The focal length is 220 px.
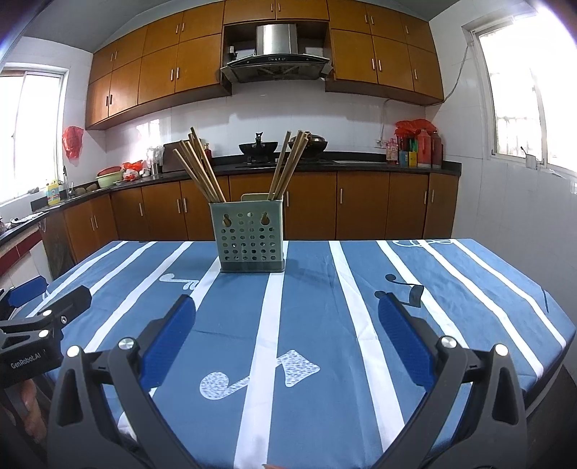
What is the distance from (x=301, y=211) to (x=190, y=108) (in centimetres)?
151.3

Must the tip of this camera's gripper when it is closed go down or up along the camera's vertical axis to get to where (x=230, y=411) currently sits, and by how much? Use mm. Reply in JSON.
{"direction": "down", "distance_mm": 137}

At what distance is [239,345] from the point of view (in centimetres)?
25.1

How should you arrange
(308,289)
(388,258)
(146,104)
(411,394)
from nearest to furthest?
(411,394)
(308,289)
(388,258)
(146,104)

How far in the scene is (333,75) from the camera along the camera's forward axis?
1.433m

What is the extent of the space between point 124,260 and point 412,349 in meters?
0.622

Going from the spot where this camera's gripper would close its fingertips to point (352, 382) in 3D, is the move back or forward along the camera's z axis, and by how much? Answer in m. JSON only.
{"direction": "forward", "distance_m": 0.064}

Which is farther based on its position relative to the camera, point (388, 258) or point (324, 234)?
point (324, 234)

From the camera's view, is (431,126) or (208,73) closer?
(208,73)

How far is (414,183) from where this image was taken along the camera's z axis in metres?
1.499

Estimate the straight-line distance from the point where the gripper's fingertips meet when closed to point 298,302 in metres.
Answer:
0.219

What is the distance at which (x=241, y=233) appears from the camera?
1.304 ft

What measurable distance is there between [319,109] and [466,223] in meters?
1.675

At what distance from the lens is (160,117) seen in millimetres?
1762

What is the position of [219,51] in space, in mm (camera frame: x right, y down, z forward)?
(-554, -1484, 1270)

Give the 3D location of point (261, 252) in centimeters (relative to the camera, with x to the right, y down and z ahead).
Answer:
(-4.9, 3.2, 41.4)

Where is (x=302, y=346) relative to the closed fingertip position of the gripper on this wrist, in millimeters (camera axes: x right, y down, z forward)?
(17, 101, 122)

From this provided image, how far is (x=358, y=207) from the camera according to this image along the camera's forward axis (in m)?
1.563

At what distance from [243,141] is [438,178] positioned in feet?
5.745

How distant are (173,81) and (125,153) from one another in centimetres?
106.7

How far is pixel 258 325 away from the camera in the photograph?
0.942ft

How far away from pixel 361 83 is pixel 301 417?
2.017m

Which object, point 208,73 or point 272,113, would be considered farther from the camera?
point 272,113

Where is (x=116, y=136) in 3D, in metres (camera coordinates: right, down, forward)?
(-1.953, -1.123, 1.782)

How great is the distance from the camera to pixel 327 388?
0.189 meters

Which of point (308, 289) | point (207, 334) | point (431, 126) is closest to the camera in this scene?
point (207, 334)

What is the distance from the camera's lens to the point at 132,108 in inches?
54.84
